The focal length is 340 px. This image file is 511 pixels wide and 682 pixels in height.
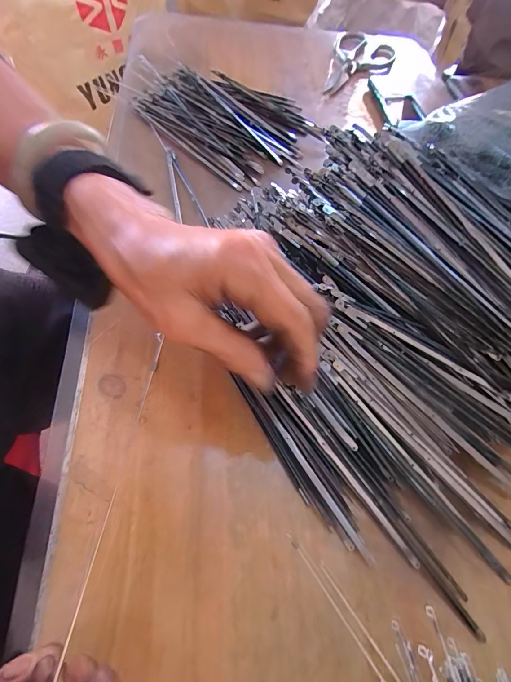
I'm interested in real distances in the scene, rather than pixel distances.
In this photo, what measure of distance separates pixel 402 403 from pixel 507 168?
32.2 cm

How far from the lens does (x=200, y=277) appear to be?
0.156 metres

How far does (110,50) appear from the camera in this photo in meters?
0.751

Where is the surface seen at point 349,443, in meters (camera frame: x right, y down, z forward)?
(0.065, 0.071, 0.233)

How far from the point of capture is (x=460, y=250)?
251 mm

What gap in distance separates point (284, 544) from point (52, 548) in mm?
140

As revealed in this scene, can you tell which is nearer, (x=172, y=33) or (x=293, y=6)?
(x=172, y=33)

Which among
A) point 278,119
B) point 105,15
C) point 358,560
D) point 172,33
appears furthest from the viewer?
point 105,15

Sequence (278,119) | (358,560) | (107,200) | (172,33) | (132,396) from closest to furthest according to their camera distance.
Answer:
(107,200) → (358,560) → (132,396) → (278,119) → (172,33)

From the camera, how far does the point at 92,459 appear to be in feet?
0.736

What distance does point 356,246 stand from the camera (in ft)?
0.838

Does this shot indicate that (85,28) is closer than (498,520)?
No

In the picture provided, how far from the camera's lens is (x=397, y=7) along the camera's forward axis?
79.8 centimetres

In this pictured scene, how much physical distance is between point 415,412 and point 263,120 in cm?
39.5

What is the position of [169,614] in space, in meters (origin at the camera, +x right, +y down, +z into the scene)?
(-0.049, 0.154, 0.189)

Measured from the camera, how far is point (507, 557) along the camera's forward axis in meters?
0.223

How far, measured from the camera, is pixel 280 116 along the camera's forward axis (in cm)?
43.5

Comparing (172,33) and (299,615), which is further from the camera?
(172,33)

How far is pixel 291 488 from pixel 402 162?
261 millimetres

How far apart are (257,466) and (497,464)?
169 millimetres

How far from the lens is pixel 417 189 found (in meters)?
0.262

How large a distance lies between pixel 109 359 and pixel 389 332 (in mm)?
212

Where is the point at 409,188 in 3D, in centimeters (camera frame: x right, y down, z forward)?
(12.1, -11.9, 26.3)
